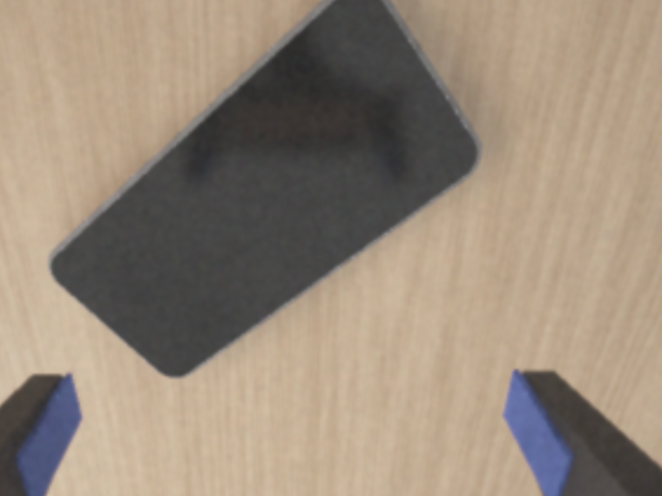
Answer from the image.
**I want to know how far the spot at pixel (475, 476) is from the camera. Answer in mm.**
Somewhere near 255 millimetres.

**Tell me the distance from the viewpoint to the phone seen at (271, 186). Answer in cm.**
I'd say 19 centimetres.

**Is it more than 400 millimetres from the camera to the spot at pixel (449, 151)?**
no

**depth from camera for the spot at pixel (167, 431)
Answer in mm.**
236 millimetres, roughly.

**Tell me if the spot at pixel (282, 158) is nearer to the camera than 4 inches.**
no

